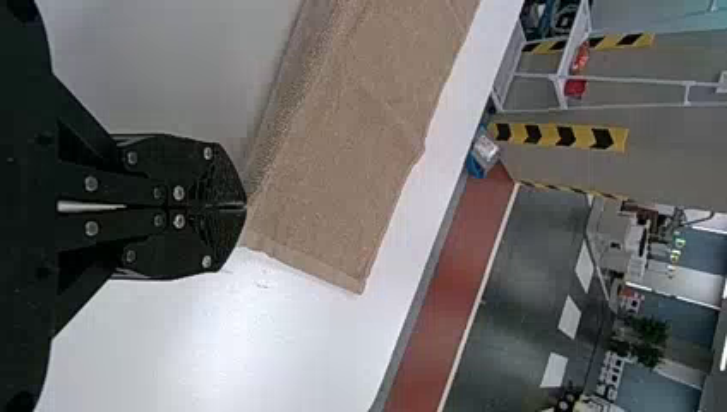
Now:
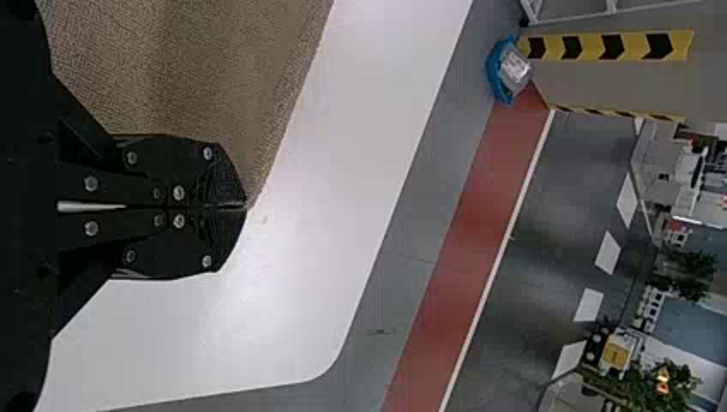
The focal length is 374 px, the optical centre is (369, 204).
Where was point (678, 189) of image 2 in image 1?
[628, 257]
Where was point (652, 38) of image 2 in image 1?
[596, 132]
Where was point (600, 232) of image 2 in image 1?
[562, 297]
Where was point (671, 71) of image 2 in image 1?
[613, 159]
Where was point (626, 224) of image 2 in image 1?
[585, 289]
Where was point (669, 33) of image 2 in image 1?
[609, 129]
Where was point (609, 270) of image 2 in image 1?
[572, 335]
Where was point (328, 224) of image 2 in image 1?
[377, 294]
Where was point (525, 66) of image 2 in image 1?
[494, 147]
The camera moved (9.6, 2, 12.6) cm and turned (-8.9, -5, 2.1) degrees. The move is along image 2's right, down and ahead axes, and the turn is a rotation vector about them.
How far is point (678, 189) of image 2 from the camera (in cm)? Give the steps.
Match in image 1: (628, 257)
Lens distortion: small
Corrected for the turn = (628, 257) rotated by (8.9, 5, -2.1) degrees = (678, 189)
Parallax in x = 678 − 678 = 0 px, too small to triangulate
Estimated depth ≈ 656.6 cm
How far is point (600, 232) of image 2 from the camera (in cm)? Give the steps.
Match in image 1: (562, 297)
Lens distortion: small
Corrected for the turn = (562, 297) rotated by (8.9, 5, -2.1) degrees = (602, 232)
Parallax in x = 602 − 600 = 2 px, too small to triangulate
Estimated depth ≈ 536.6 cm
